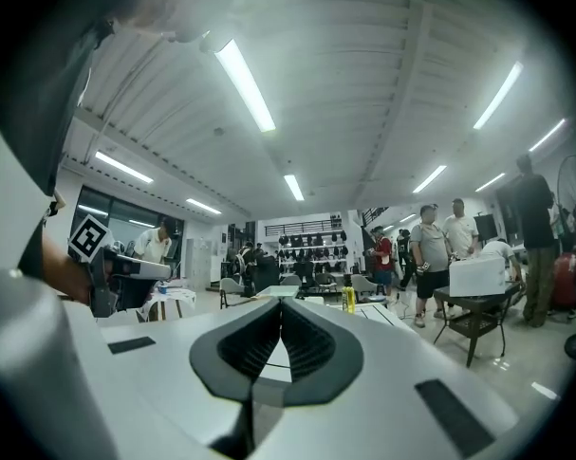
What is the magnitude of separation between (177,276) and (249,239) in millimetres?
2825

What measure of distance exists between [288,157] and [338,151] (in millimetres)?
897

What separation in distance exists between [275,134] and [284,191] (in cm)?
177.8

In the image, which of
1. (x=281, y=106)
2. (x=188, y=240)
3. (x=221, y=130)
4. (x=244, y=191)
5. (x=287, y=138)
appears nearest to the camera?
(x=281, y=106)

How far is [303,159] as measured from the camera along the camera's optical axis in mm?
2519

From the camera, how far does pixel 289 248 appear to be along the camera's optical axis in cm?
385.3

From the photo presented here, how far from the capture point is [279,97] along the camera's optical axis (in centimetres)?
134.0

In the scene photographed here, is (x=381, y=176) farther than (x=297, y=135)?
Yes

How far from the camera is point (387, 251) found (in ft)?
8.40

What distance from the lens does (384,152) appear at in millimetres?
1969

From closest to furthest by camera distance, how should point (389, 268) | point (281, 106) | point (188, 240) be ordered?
point (281, 106)
point (389, 268)
point (188, 240)

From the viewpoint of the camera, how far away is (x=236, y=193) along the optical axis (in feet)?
12.01

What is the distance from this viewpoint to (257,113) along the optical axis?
47.79 inches

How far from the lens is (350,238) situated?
378.3 centimetres

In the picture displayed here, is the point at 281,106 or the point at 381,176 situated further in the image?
the point at 381,176

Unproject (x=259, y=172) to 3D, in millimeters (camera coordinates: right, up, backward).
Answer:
(-592, 1212, -2834)

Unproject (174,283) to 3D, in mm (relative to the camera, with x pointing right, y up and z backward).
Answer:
(-3482, -1640, -3542)

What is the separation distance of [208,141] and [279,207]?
8.879 feet

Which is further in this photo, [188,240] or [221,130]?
[188,240]

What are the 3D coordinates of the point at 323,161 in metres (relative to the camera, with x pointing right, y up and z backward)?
(0.682, 1.320, -2.574)

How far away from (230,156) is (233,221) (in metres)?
2.54

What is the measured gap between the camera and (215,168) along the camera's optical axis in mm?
2563

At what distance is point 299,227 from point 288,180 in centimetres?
204.2
